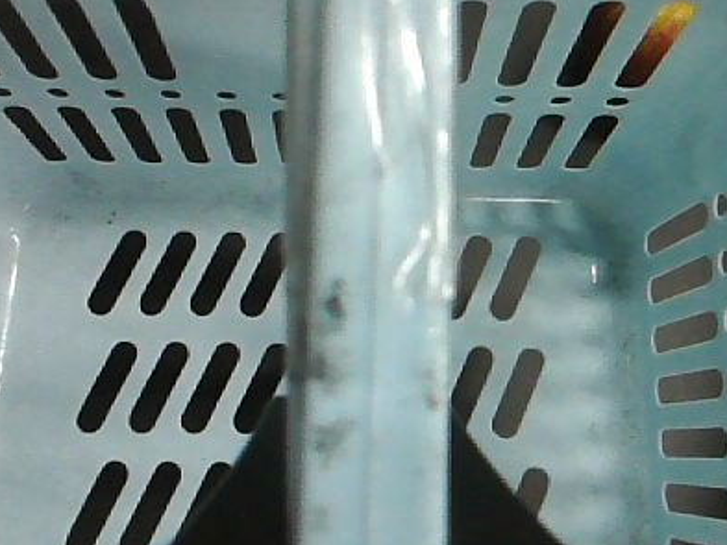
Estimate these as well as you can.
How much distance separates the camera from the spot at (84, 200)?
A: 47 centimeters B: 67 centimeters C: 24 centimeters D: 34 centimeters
D
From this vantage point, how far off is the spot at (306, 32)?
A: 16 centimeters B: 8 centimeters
B
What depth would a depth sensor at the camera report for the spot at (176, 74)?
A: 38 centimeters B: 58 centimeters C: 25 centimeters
C
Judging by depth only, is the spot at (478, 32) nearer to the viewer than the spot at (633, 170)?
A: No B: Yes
B
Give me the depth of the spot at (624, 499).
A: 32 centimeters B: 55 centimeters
A
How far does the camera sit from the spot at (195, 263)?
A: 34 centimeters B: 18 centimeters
A
